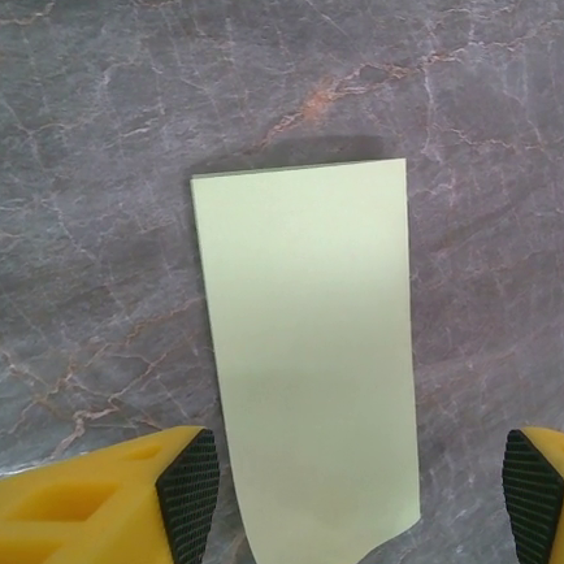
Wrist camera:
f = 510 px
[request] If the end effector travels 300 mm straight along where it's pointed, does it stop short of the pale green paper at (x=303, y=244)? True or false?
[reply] false
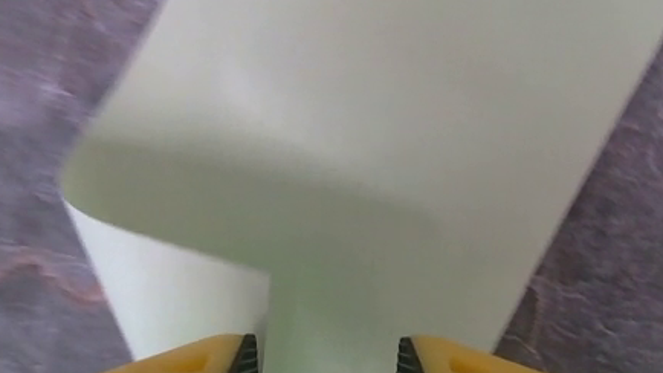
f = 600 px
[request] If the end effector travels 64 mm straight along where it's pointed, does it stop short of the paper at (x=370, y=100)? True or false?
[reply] false
